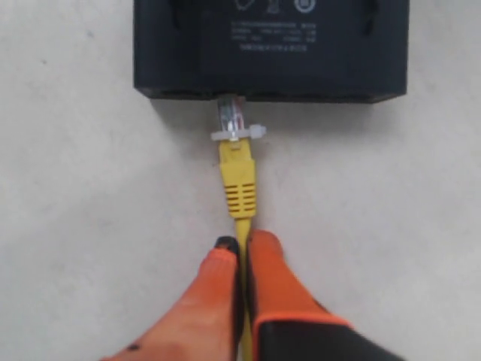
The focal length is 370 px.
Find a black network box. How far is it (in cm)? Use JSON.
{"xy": [273, 50], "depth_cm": 11.0}
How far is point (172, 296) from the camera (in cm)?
13.9
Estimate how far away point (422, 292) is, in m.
0.145
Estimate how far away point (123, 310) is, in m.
0.138
